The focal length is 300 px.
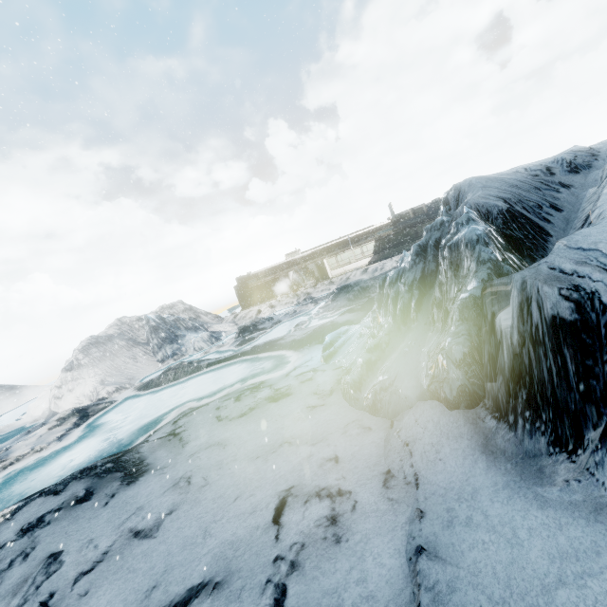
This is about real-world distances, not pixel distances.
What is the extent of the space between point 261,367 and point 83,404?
16813mm

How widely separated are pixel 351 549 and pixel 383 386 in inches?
157

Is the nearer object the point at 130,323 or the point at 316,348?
the point at 316,348

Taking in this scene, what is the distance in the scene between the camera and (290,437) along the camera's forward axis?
28.8 ft

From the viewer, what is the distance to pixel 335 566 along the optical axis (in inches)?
180

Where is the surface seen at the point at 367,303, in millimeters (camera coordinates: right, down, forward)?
(4084, 30, 19359)

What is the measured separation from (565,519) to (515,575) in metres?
0.87

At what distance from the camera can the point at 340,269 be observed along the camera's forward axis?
136 ft

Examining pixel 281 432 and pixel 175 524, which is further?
pixel 281 432

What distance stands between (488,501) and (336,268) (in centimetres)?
3808

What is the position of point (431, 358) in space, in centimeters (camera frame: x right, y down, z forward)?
(286, 124, 680)

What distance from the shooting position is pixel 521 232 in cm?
738

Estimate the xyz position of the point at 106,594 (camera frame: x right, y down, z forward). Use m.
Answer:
(-3.77, 5.57, 5.82)

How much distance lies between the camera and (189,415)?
13.0m

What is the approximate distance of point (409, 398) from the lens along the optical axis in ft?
24.2

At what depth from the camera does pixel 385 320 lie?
9.77 m

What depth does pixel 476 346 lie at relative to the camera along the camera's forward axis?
19.6 ft

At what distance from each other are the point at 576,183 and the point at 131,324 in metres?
39.0

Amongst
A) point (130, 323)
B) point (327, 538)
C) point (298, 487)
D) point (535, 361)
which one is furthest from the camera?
point (130, 323)

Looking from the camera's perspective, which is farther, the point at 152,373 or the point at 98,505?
the point at 152,373

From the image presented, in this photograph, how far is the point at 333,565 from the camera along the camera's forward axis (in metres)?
4.61

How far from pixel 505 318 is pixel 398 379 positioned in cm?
357

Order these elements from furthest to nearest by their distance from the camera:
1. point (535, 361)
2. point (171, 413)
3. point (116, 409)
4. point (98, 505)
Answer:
point (116, 409) → point (171, 413) → point (98, 505) → point (535, 361)
